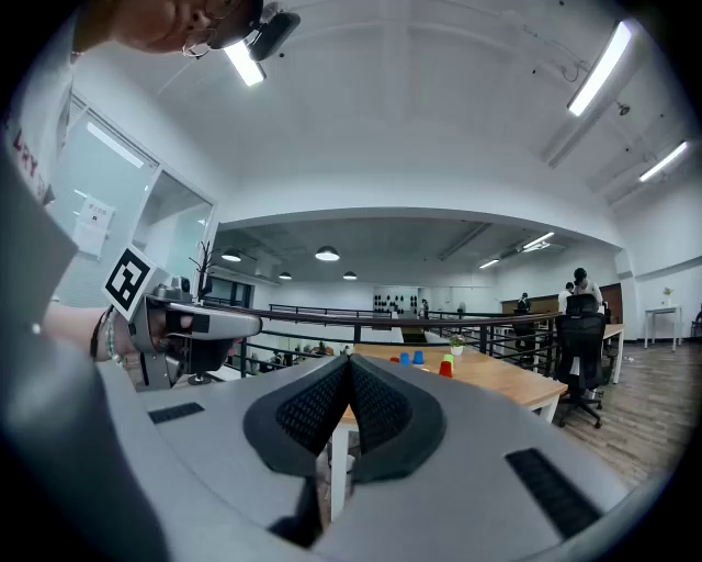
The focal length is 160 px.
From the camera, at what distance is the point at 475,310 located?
4.949m

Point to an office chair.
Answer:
[579, 340]

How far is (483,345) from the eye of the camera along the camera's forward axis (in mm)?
1331

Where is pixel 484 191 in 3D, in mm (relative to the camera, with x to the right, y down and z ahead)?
(1581, -1021, 1536)

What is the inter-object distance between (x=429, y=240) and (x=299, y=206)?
441.2 centimetres

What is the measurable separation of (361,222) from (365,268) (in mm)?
2205

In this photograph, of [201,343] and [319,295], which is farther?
[319,295]

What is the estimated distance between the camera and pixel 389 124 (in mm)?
1767

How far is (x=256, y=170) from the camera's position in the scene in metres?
2.080

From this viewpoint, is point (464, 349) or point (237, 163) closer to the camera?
point (464, 349)

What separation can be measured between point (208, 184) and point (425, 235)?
5.147 m

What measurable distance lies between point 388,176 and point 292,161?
52.71 inches

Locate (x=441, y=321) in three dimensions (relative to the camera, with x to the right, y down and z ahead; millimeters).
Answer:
(844, 409, 1420)

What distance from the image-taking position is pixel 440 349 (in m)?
1.188

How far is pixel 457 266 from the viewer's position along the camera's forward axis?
5.466 meters

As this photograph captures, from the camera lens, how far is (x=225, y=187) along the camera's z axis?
1965 mm

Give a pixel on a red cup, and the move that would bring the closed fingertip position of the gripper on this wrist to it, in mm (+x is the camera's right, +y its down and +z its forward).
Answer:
[445, 367], offset (463, 380, 577)

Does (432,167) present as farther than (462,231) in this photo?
No

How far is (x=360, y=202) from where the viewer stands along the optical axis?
1703mm
